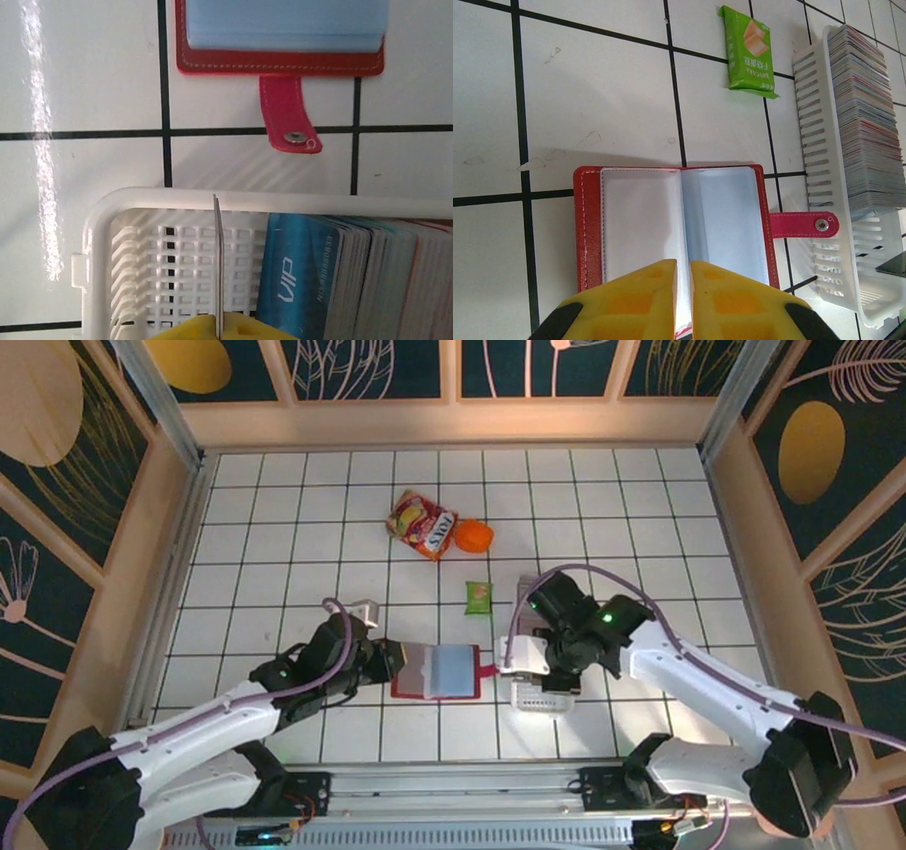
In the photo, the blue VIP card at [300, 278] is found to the right of the gripper.
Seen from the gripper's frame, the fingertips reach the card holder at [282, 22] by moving 1.3 in right, 3.0 in up and 4.5 in forward.
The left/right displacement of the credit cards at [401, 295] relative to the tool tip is 2.9 in right.
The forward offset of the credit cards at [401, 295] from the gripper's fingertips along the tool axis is 1.5 in.
